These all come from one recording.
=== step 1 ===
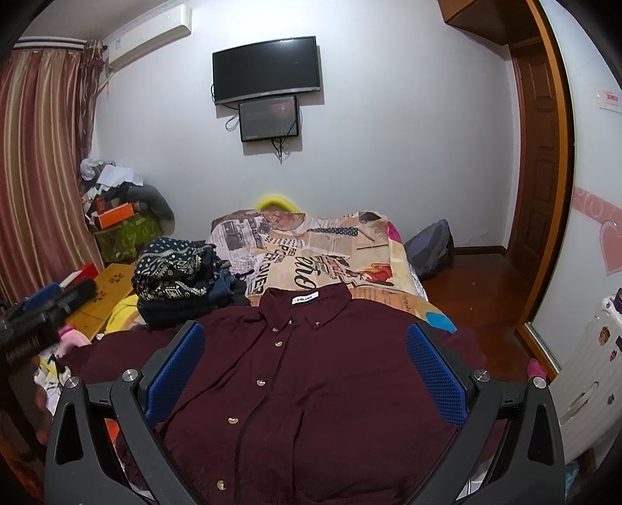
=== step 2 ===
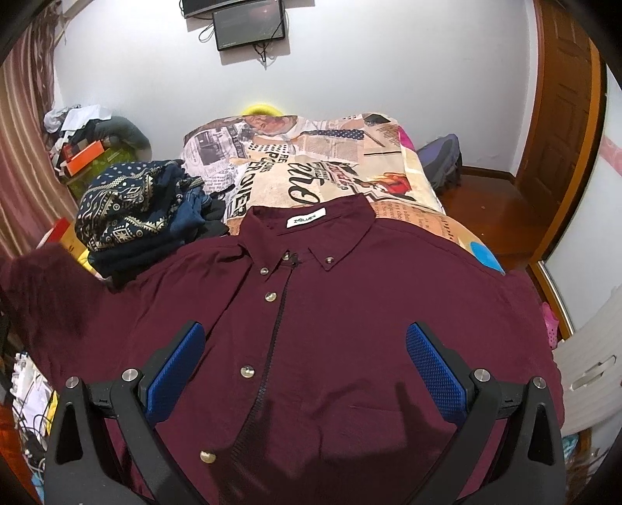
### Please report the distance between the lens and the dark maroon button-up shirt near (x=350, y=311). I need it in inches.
9

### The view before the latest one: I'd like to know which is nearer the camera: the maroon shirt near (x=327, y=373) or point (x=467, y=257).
maroon shirt near (x=327, y=373)

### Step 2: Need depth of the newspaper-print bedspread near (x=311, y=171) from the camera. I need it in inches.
19

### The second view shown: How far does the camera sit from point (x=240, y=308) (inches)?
10

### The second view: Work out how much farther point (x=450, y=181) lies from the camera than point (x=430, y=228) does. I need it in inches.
38

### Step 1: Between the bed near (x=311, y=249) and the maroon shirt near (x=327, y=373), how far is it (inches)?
23

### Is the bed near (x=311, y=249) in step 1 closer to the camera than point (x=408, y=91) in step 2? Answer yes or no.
yes

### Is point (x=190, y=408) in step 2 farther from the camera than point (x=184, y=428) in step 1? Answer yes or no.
no

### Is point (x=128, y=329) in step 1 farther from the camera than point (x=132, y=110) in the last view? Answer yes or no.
no

